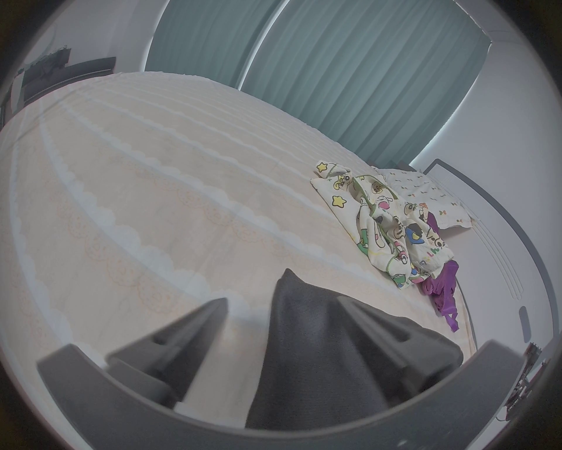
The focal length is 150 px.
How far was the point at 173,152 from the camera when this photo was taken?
0.15 metres

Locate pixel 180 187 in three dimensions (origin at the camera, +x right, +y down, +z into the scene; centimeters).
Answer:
(-9.4, -3.6, 12.5)

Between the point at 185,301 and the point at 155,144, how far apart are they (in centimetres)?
19.2

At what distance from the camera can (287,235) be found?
150 millimetres

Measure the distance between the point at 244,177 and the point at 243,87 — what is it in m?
1.57

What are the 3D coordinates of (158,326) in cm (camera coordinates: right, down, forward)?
(-6.8, 5.7, 6.0)

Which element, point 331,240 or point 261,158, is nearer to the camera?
point 331,240

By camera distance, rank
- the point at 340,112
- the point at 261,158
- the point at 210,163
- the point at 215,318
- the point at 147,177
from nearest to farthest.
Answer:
the point at 215,318 → the point at 147,177 → the point at 210,163 → the point at 261,158 → the point at 340,112

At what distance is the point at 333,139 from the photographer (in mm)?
1258

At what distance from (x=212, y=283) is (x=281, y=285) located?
0.05 metres

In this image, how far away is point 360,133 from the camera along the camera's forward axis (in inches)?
45.76

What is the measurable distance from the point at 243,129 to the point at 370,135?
1.40m

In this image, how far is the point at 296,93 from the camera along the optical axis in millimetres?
1061

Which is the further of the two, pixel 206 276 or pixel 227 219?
pixel 227 219

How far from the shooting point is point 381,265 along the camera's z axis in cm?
18.3

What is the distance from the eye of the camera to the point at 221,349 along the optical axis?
0.226 feet

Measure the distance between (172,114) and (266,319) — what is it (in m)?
0.36

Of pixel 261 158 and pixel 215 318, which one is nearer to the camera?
pixel 215 318

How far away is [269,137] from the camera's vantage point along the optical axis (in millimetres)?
333

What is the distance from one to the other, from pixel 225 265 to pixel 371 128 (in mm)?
1601

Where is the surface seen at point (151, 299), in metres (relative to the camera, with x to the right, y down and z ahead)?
(-0.075, 0.043, 0.066)

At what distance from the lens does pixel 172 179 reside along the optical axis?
4.92 inches

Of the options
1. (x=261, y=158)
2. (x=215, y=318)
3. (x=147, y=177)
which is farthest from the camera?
(x=261, y=158)
